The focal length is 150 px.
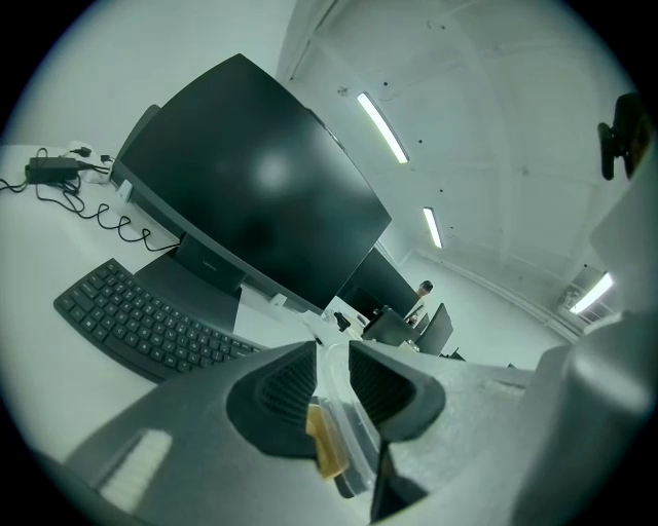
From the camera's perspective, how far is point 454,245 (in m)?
3.10

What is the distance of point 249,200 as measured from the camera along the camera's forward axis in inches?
9.25

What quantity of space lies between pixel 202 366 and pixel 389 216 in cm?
48.2

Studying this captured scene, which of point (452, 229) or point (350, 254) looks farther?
point (452, 229)

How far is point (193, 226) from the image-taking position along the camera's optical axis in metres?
0.20

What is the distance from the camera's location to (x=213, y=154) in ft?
0.61

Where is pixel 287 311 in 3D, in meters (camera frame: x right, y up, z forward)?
(-0.150, -0.167, 0.515)

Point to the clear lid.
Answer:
[331, 395]

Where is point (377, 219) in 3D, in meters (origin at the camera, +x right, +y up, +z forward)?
(0.117, 0.111, 0.369)

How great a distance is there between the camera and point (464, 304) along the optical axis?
2667 millimetres

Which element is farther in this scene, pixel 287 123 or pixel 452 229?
pixel 452 229

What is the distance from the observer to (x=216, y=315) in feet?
0.83

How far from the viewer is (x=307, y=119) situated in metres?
0.23

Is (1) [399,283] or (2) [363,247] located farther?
(1) [399,283]

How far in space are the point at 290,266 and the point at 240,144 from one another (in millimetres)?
240

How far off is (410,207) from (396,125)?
177.4 centimetres

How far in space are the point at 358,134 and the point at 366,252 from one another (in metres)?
3.16

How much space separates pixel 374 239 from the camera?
0.38 m
